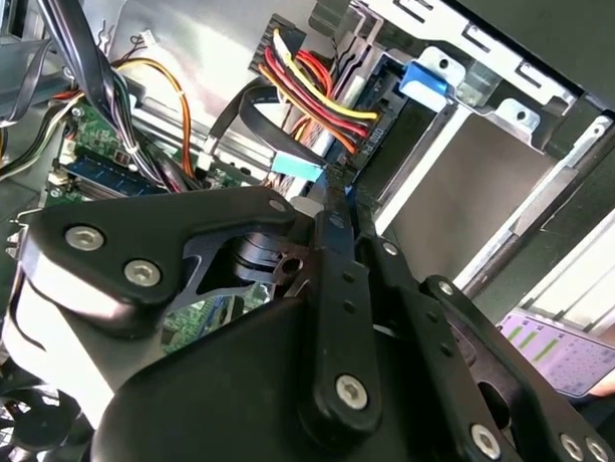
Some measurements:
Q: what is distance of the disk at [472, 179] to the camera
[A] 141 millimetres [B] 230 millimetres
A: B
Q: Of pixel [220, 90] and pixel [614, 200], which one is farther from the camera?
[A] pixel [614, 200] [B] pixel [220, 90]
A: B
Q: From this vantage point, how far off is pixel [603, 258]?
[A] 185 millimetres [B] 260 millimetres [C] 131 millimetres [D] 365 millimetres
A: D
Q: Can you measure the disk at [472, 179] to pixel [603, 258]?
[A] 232 millimetres [B] 146 millimetres
A: A
Q: Quick check: how far is pixel [162, 104] from pixel [581, 146]?
[A] 263 millimetres [B] 462 millimetres [C] 85 millimetres [D] 150 millimetres
A: A
Q: Depth of pixel [581, 146] from the viewer?
[A] 139 millimetres [B] 75 millimetres
A: A
Q: Is pixel [293, 206] or is pixel [226, 35] the farther one from the camera?
[A] pixel [226, 35] [B] pixel [293, 206]
A: A
Q: Length of the straight line joining pixel [226, 35] and pixel [220, 90]?
[A] 38 millimetres [B] 74 millimetres [C] 146 millimetres
A: A
